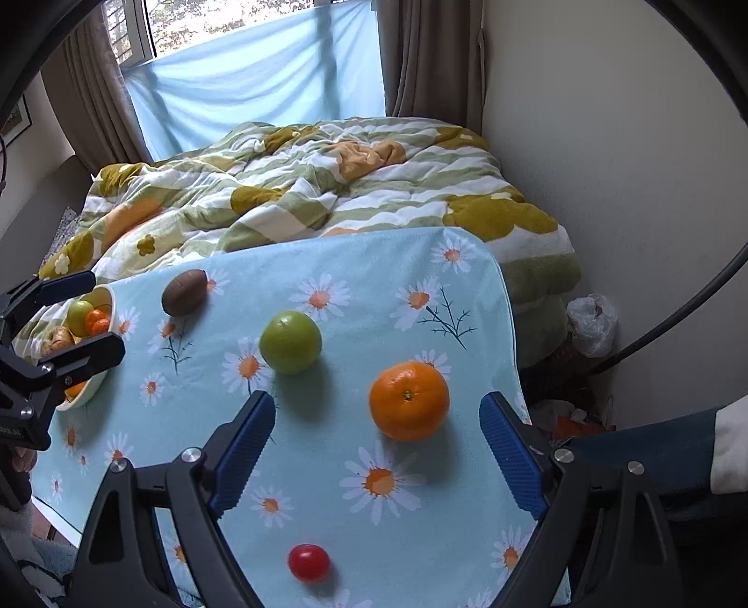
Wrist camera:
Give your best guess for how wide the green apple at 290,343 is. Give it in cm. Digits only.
5.0

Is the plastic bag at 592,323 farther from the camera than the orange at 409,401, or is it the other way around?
plastic bag

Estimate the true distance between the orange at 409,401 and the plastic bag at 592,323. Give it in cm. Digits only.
61.8

